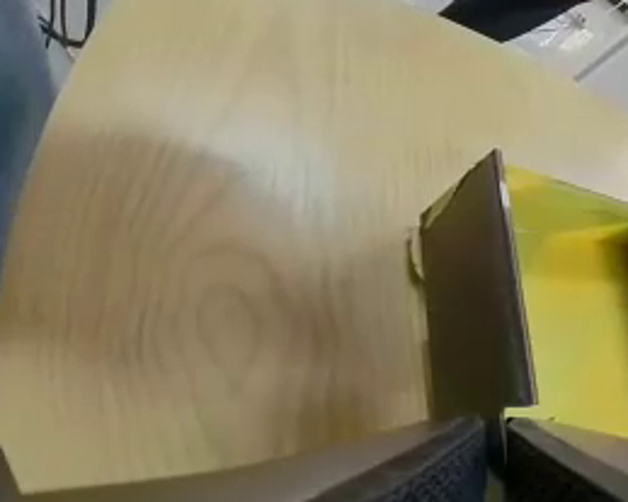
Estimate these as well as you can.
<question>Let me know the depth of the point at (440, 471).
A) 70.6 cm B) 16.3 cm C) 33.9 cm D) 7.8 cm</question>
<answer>D</answer>
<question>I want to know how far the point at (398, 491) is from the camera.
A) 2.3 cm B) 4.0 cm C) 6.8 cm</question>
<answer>C</answer>
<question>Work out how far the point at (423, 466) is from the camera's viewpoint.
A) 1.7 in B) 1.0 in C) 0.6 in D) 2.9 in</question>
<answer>D</answer>
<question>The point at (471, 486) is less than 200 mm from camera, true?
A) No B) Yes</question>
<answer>B</answer>
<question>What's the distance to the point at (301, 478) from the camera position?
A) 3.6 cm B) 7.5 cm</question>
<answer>B</answer>
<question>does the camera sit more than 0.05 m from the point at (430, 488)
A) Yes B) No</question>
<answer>A</answer>
